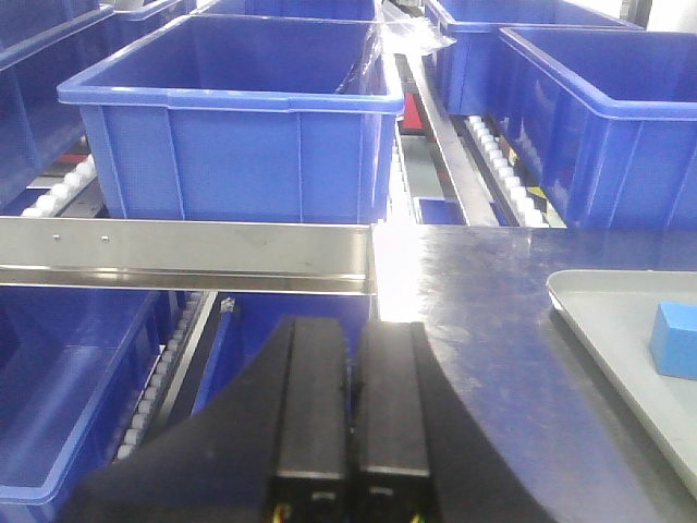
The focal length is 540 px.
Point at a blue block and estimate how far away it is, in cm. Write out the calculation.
Pixel: (675, 341)
Edges: (673, 302), (673, 376)
Size in pixels = 376 − 302 = 74 px
Actual size ≈ 4.8 cm
Distance from the camera = focal length × actual size ÷ size in pixels = 540 × 4.8 ÷ 74 = 35.0 cm
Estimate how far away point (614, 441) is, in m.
0.321
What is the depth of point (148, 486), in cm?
6.3
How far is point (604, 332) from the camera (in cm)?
40.4
